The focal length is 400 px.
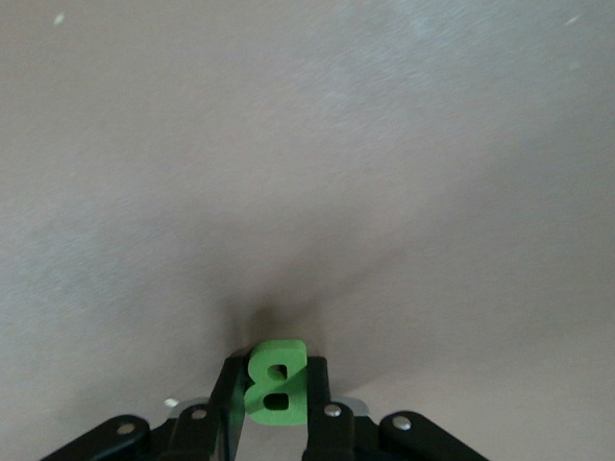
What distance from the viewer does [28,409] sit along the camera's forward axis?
15.9 cm

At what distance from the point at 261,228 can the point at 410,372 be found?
83 millimetres

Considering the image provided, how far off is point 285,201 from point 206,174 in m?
0.030

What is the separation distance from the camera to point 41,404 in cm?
15.8

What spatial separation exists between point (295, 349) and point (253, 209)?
5.4 cm

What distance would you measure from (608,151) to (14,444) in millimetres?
259

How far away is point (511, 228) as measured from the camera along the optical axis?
0.153 m

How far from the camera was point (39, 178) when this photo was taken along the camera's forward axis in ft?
0.474

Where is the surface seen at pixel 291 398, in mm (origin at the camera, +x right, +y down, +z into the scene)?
(-6, 63, 150)

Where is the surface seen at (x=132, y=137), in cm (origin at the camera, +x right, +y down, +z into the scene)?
(-6.3, -3.3, 14.3)

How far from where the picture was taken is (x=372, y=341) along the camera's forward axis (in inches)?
6.24

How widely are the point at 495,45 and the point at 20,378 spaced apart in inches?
8.64

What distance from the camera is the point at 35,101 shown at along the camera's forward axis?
0.461ft

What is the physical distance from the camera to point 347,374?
16.0 cm

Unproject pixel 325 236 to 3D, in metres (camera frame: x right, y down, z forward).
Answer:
(0.007, 0.002, 0.151)

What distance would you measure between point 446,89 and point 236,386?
0.419 feet

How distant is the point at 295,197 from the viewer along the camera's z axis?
0.487 feet

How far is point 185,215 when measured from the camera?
148 mm
